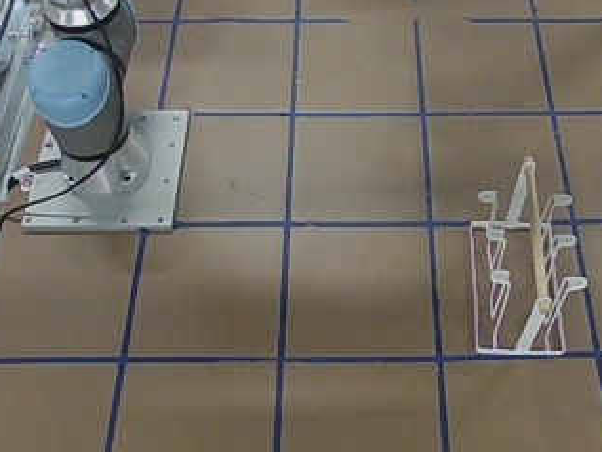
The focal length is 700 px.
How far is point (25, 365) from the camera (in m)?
1.060
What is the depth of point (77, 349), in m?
1.070
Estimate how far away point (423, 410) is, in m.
1.023
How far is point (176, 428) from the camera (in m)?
1.012
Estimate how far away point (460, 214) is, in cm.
118.6
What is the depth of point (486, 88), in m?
1.330
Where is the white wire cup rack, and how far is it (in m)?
(521, 288), 1.115 m
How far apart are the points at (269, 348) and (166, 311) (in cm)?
17.6
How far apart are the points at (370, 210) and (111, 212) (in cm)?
43.6
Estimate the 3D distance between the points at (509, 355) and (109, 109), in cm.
71.0
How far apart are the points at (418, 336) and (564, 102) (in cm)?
55.3
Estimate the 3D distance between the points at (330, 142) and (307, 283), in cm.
29.0
